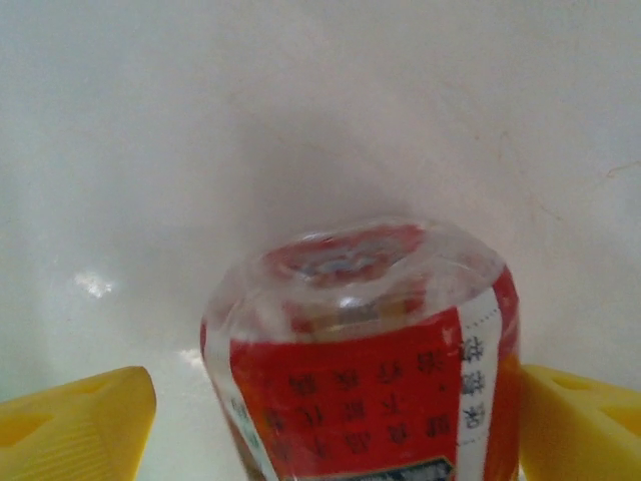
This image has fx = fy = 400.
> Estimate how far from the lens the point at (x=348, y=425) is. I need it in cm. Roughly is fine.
7 cm.
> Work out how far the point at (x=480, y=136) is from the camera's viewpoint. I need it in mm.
110 mm.
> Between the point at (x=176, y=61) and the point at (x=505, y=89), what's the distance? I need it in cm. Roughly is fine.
9 cm.
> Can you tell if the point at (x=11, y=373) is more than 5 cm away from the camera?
Yes.
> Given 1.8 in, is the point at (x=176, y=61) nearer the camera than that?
No.
